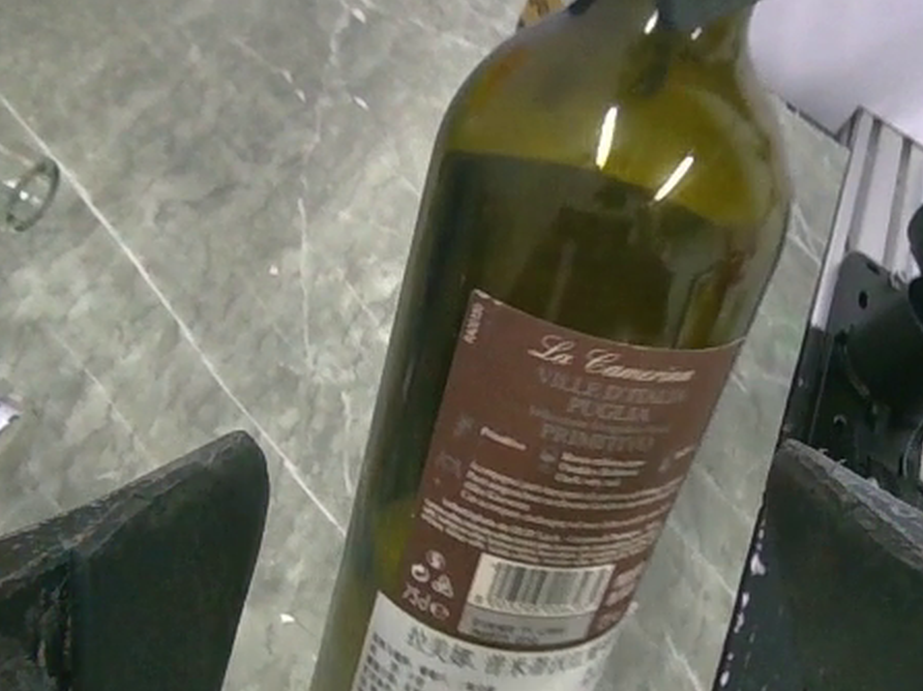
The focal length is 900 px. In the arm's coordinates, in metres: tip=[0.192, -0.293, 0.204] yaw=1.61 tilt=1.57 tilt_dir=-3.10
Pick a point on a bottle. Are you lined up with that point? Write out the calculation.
Bottle: at (599, 238)
Where the gripper would land, going straight down: (424, 576)
Offset right in the picture ≈ 0.006 m
Offset up in the picture ≈ 0.033 m
Picture right, in the arm's axes = (cos(yaw), sin(yaw)) = (cos(1.61), sin(1.61)) = (-0.039, 0.999)
Picture up, in the arm's axes = (-sin(yaw), cos(yaw)) = (-0.999, -0.039)
Move = offset right × picture right + offset up × picture up = 0.006 × (-0.039, 0.999) + 0.033 × (-0.999, -0.039) = (-0.033, 0.005) m
Goal = tip + move = (0.192, -0.293) + (-0.033, 0.005) = (0.159, -0.288) m
Distance to move = √((-0.033)² + 0.005²) = 0.033 m
Lined up (within 0.02 m)? 0.033 ≥ 0.02, so no
